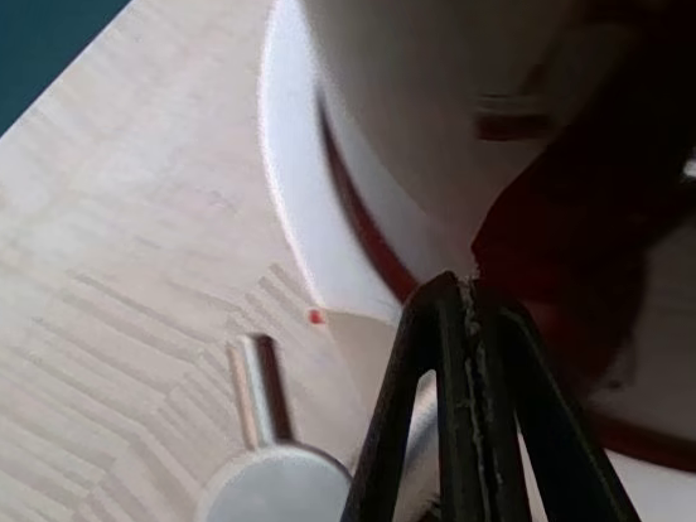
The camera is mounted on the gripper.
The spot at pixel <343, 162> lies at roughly 16.3 centimetres from the camera.
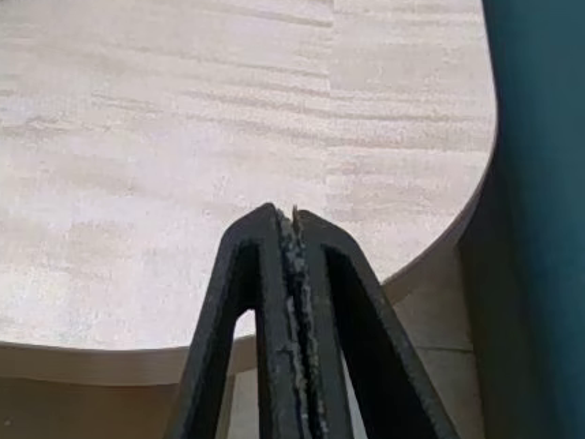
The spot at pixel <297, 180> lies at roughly 33.1 centimetres from the camera.
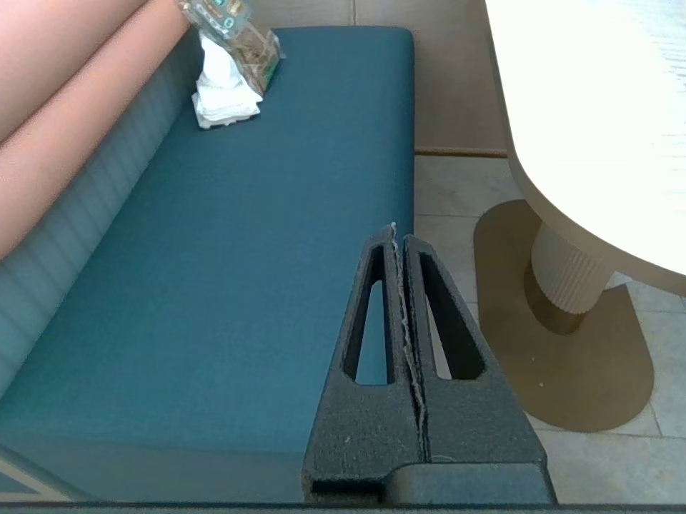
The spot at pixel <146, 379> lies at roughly 61.6 centimetres from the camera.
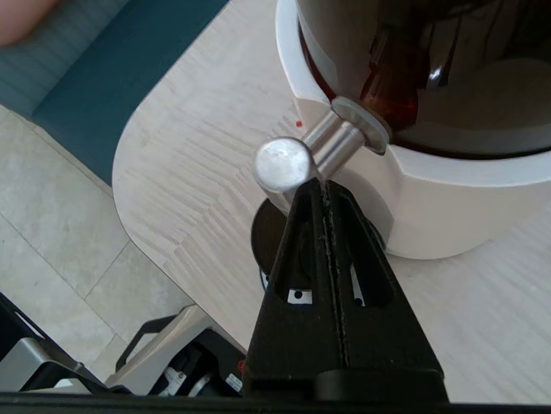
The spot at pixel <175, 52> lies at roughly 95.7 centimetres from the camera.
